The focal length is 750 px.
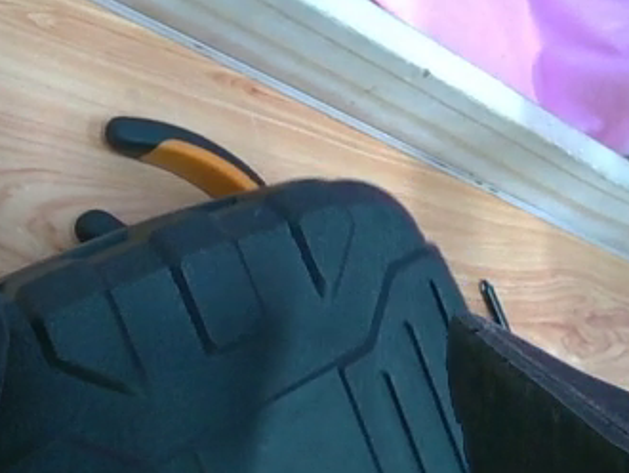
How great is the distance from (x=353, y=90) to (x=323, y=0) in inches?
2.11

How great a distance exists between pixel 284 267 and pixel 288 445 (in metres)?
0.042

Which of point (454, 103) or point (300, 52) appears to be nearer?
point (300, 52)

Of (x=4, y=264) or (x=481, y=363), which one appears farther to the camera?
(x=4, y=264)

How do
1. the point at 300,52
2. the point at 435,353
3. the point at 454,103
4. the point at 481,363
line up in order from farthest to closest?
1. the point at 454,103
2. the point at 300,52
3. the point at 435,353
4. the point at 481,363

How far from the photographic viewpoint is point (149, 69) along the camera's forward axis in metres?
0.264

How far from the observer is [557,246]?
416mm

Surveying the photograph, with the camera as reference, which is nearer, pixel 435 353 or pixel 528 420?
pixel 528 420

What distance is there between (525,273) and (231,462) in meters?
0.258

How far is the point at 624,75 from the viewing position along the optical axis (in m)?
0.371

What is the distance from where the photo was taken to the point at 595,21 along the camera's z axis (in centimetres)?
40.3

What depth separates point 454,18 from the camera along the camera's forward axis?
0.382 m

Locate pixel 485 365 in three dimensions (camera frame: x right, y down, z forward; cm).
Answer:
(2.9, 2.2, 13.2)

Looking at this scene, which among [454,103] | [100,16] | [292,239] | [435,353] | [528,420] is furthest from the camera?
[454,103]

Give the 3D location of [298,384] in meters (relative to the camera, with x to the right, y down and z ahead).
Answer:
(-0.004, 0.035, 0.179)

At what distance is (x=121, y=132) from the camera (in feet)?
0.790

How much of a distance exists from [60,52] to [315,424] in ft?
0.490

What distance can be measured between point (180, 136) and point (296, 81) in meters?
0.067

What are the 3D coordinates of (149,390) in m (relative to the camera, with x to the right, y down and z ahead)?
(-0.036, 0.033, 0.157)

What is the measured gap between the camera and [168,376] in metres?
0.160

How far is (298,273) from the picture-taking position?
183mm

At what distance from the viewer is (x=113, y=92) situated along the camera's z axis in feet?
0.826

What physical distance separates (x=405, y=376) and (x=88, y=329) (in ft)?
0.286
